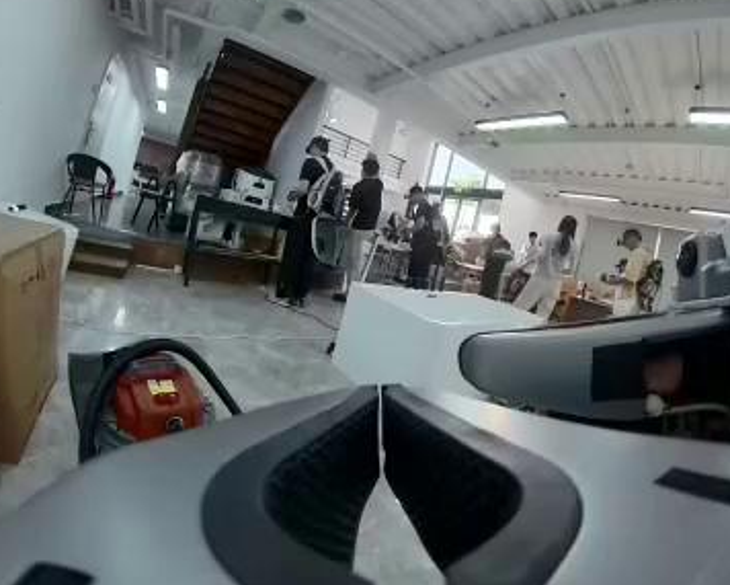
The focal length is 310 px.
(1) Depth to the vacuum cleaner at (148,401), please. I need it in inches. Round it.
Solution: 25 inches
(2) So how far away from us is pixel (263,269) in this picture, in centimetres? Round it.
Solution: 348 centimetres
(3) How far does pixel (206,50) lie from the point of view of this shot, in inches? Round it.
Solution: 115 inches
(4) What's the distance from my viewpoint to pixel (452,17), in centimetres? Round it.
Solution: 195 centimetres
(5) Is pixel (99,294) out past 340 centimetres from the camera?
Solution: No
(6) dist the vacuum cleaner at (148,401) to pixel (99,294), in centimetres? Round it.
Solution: 193 centimetres
